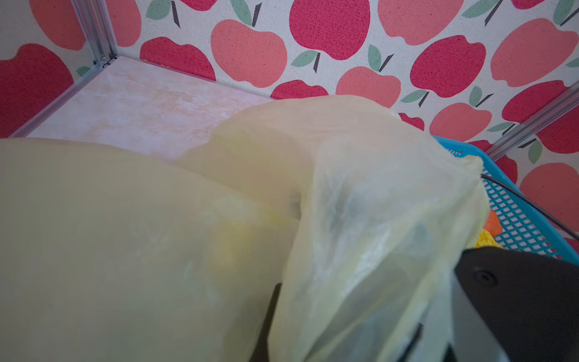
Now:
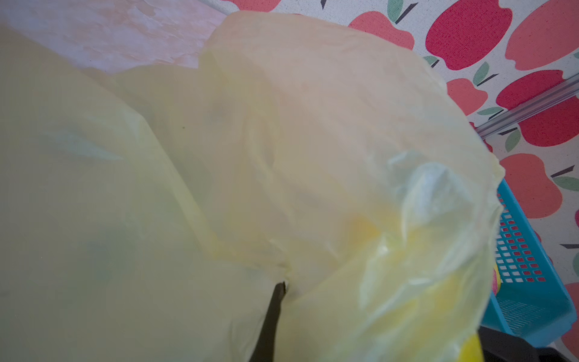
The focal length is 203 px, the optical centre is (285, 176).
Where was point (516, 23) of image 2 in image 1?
[491, 52]
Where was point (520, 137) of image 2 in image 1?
[542, 147]
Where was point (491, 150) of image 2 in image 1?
[515, 164]
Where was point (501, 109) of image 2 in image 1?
[512, 123]
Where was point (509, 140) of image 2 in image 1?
[531, 152]
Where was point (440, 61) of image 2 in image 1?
[430, 92]
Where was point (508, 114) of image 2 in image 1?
[522, 127]
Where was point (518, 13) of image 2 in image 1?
[489, 44]
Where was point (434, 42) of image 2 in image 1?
[418, 79]
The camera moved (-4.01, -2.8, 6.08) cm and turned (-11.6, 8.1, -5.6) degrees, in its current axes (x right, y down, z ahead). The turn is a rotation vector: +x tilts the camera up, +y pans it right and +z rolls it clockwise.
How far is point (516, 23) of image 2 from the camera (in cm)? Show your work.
Match in image 1: (491, 52)
Lens distortion: small, but non-square pixels can throw off triangulation
Depth by eye ≈ 45.4 cm
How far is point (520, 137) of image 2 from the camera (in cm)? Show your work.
Match in image 1: (542, 147)
Lens distortion: small
Corrected for the turn = (542, 147) rotated by (11.6, -8.1, 5.6) degrees = (488, 133)
Parallax in x = 488 - 520 = -32 px
Pixels from centre = 488 - 285 = 203 px
Depth = (focal length * move right - pixels from centre * move ahead) / parallax = (203 * (-4.01) - 203 * 6.08) / (-32) = (-814.03 - 1234.24) / (-32) = -2048.27 / (-32) = 64.0 cm
